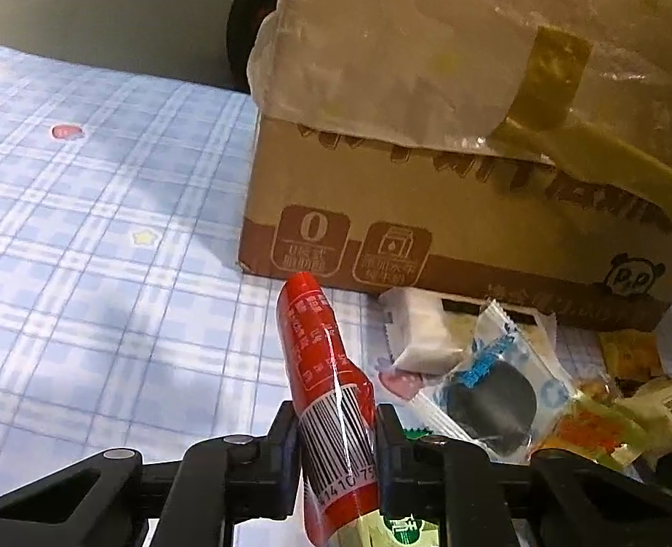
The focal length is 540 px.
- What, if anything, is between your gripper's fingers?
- A red packet with a barcode
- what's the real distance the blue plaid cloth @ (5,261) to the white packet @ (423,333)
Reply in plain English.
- ~22.7 cm
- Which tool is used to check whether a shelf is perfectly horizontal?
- A spirit level
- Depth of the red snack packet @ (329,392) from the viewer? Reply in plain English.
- The depth is 13.3 cm.
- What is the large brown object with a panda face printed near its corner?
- It is a cardboard box.
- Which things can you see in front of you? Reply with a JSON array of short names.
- ["cardboard box", "red packet with a barcode", "clear packet with a dark round item inside", "white packet", "orange and green packet", "blue and white plaid cloth", "black gripper fingers"]
